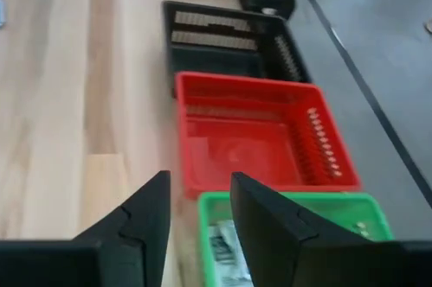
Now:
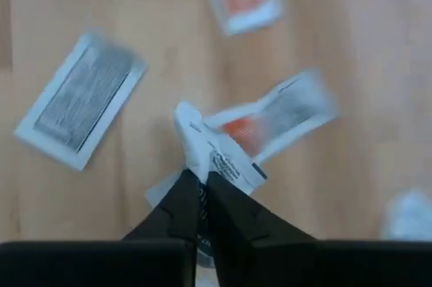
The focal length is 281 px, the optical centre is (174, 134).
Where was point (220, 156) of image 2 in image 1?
out of view
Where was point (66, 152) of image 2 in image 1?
out of view
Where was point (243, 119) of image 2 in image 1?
out of view
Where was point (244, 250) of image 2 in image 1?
on the gripper
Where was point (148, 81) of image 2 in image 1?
out of view
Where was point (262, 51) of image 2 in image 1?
out of view
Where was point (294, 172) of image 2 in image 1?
out of view
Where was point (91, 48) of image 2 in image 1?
out of view
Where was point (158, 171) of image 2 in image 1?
out of view
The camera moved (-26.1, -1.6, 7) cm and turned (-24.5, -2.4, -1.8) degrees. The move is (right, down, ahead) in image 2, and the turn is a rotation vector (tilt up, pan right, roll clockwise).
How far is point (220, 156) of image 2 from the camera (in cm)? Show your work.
In image 1: out of view, so can't triangulate
Depth by eye ≈ 12.3 cm
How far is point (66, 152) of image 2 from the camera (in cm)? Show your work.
In image 1: out of view, so can't triangulate
Depth by eye ≈ 12.0 cm
